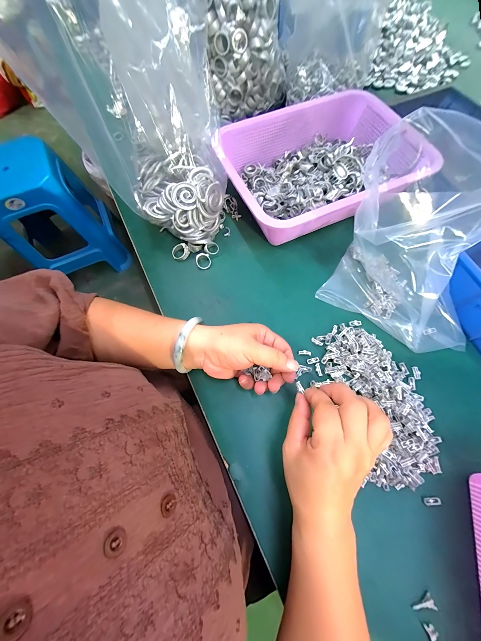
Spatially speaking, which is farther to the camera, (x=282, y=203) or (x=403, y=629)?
(x=282, y=203)

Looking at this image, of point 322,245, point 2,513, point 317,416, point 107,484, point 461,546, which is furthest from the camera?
point 322,245

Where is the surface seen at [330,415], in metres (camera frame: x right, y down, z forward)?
(0.078, 0.082, 0.200)

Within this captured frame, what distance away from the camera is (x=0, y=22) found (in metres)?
1.199

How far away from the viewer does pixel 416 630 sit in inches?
8.64

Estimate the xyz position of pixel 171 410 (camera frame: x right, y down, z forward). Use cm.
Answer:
(-6.9, 9.1, 23.0)

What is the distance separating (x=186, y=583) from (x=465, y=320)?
0.415m

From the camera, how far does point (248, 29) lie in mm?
361

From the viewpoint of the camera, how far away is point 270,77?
16.50 inches

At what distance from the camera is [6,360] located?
15.7cm

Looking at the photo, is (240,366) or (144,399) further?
(240,366)

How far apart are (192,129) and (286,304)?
296mm

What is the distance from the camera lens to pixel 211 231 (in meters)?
0.365

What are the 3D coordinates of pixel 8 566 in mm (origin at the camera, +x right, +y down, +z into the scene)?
(-114, 121, 113)

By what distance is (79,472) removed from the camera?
144 millimetres

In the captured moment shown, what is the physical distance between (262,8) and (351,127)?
22.5 centimetres

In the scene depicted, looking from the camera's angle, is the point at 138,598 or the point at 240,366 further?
the point at 240,366

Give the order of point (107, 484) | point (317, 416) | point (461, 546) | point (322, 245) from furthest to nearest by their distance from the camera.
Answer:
1. point (322, 245)
2. point (461, 546)
3. point (317, 416)
4. point (107, 484)

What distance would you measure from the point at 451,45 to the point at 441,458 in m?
0.939

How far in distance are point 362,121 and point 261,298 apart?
0.393 meters

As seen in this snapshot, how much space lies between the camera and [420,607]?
220 mm

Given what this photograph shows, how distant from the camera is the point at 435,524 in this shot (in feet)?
0.796

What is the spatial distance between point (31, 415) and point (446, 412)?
0.422 meters
